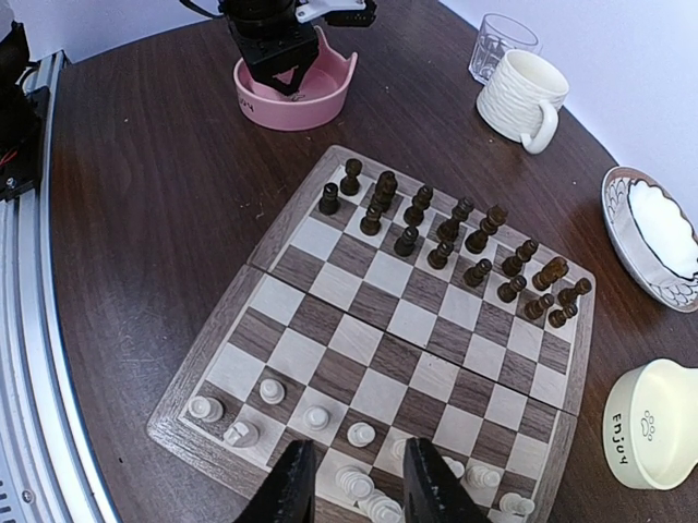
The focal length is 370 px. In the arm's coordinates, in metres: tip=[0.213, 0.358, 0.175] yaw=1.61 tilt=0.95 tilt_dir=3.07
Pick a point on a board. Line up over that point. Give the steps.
Board: at (350, 321)
Going straight down, the gripper lands at: (327, 455)
Error right in the image: about 0.016 m
Error up in the image: about 0.091 m
Image right, in the arm's axes = (cos(yaw), sin(yaw)) = (cos(1.61), sin(1.61)) = (-0.039, 0.999)
Image up, in the arm's axes = (-sin(yaw), cos(yaw)) = (-0.999, -0.039)
Move = error right * image right + error up * image up = 0.016 * (-0.039, 0.999) + 0.091 * (-0.999, -0.039) = (-0.092, 0.012) m
Goal = tip + move = (0.213, 0.358) + (-0.092, 0.012) = (0.121, 0.370) m
Distance to move = sqrt((-0.092)^2 + 0.012^2) = 0.093 m
Already lined up (within 0.02 m)? 0.093 >= 0.02, so no
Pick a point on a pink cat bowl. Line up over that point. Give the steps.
Pink cat bowl: at (316, 104)
Going straight down, the gripper lands at: (327, 455)
Error right in the image: about -0.019 m
Error up in the image: about 0.308 m
Image right, in the arm's axes = (cos(yaw), sin(yaw)) = (cos(1.61), sin(1.61)) = (-0.039, 0.999)
Image up, in the arm's axes = (-sin(yaw), cos(yaw)) = (-0.999, -0.039)
Move = error right * image right + error up * image up = -0.019 * (-0.039, 0.999) + 0.308 * (-0.999, -0.039) = (-0.307, -0.031) m
Goal = tip + move = (0.213, 0.358) + (-0.307, -0.031) = (-0.094, 0.327) m
Distance to move = sqrt((-0.307)^2 + (-0.031)^2) = 0.309 m
Already lined up (within 0.02 m)? 0.309 >= 0.02, so no
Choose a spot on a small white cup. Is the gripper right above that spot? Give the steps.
Small white cup: at (521, 98)
Going straight down, the gripper lands at: (327, 455)
Error right in the image: about 0.209 m
Error up in the image: about 0.342 m
Image right, in the arm's axes = (cos(yaw), sin(yaw)) = (cos(1.61), sin(1.61)) = (-0.039, 0.999)
Image up, in the arm's axes = (-sin(yaw), cos(yaw)) = (-0.999, -0.039)
Move = error right * image right + error up * image up = 0.209 * (-0.039, 0.999) + 0.342 * (-0.999, -0.039) = (-0.350, 0.195) m
Goal = tip + move = (0.213, 0.358) + (-0.350, 0.195) = (-0.137, 0.553) m
Distance to move = sqrt((-0.350)^2 + 0.195^2) = 0.401 m
Lined up (within 0.02 m)? 0.401 >= 0.02, so no
